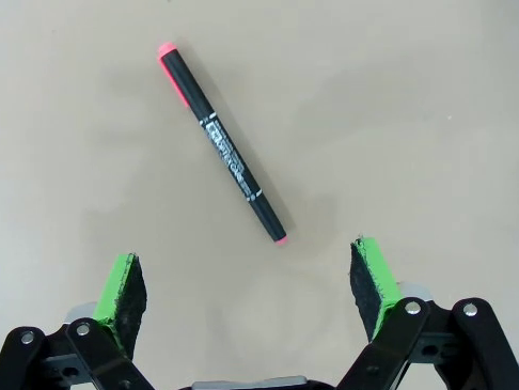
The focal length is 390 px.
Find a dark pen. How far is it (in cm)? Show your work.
Location: (221, 146)
Edges: (162, 46), (280, 242)
Span in pixels = sqrt((280 - 162)**2 + (242 - 46)**2) = 229 px
True span ~ 13.5 cm
Distance from the camera = focal length * true span / span in pixels = 390 * 13.5 / 229 = 23.0 cm
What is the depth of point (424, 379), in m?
0.25
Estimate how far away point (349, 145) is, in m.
0.22
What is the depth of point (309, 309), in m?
0.24
